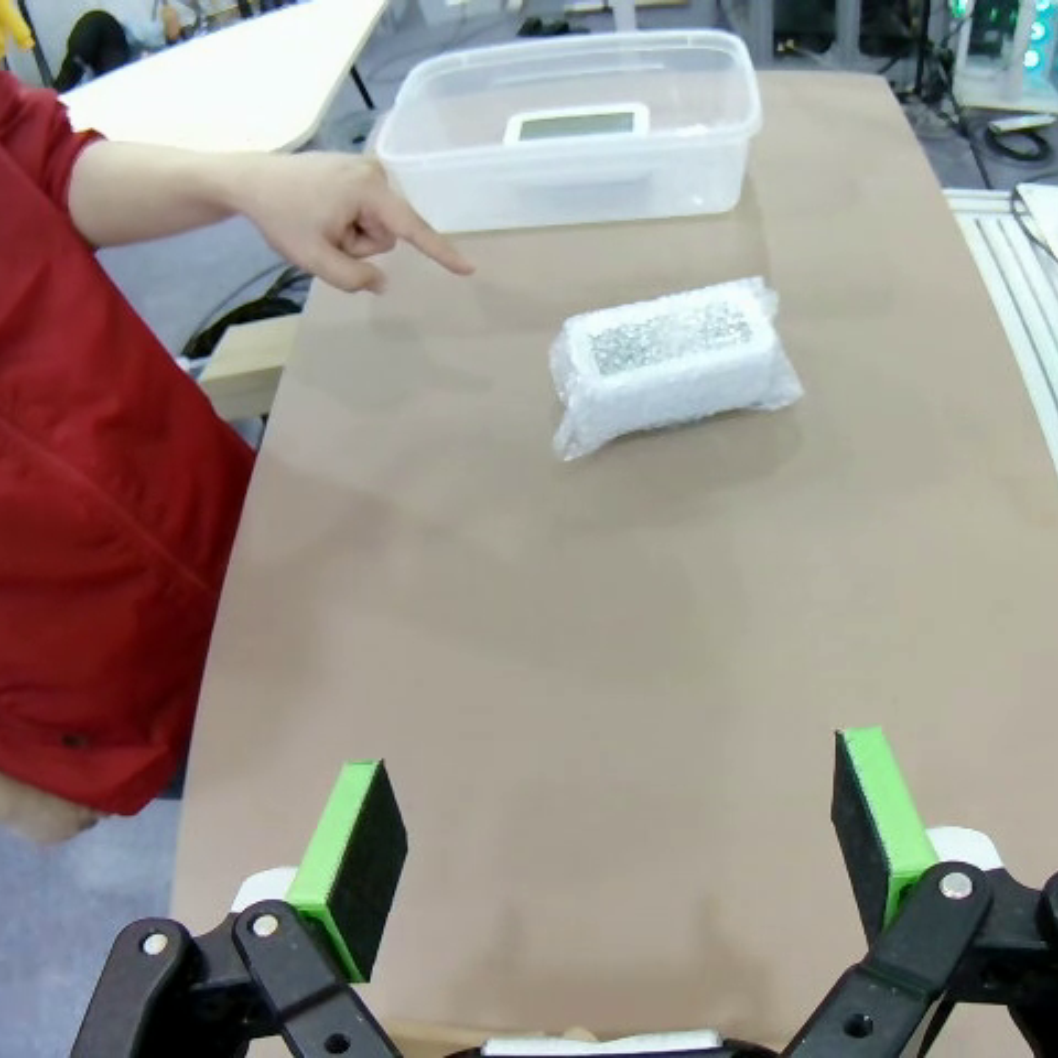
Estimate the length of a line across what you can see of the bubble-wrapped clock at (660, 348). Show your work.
Actual span ≈ 9.2 cm
Endpoints: (648, 300), (679, 424)
Span in the image = sqrt((679 - 648)^2 + (424 - 300)^2) = 128 px
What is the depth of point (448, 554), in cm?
52.8
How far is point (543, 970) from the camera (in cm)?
39.1
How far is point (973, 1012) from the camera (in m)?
0.349
